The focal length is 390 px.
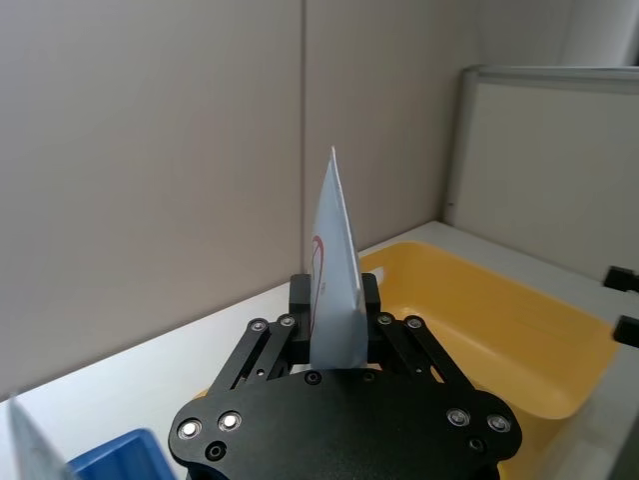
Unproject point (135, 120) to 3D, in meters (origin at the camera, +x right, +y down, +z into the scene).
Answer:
(-0.198, -0.131, 0.423)

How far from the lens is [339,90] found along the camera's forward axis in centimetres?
64.0

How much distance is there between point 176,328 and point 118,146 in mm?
279

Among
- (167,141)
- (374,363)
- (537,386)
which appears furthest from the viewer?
(537,386)

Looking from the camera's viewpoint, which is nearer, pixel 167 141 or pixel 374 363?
pixel 374 363

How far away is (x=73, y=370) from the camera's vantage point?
481mm

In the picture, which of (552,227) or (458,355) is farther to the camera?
(552,227)

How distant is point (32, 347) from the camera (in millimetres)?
434

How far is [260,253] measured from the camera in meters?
0.65

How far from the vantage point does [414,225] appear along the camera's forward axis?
98.9 cm

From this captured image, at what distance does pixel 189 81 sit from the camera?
45.2 cm

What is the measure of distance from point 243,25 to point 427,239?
637 mm

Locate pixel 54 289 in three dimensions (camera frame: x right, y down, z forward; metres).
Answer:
(-0.290, 0.053, 0.428)

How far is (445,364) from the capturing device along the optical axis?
136 mm

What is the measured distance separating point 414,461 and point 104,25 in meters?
0.44

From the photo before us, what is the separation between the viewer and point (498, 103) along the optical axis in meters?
0.85

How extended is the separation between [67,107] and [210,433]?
1.266ft

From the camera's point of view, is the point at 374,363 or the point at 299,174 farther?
the point at 299,174

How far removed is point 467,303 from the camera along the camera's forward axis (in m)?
0.57

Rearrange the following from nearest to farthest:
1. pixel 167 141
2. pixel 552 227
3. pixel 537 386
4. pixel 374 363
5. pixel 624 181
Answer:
1. pixel 374 363
2. pixel 167 141
3. pixel 537 386
4. pixel 624 181
5. pixel 552 227

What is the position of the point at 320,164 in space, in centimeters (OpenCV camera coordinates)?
(0.4, -13.2, 67.3)

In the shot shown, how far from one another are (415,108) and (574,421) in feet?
1.98

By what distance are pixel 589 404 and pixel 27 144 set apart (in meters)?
0.69
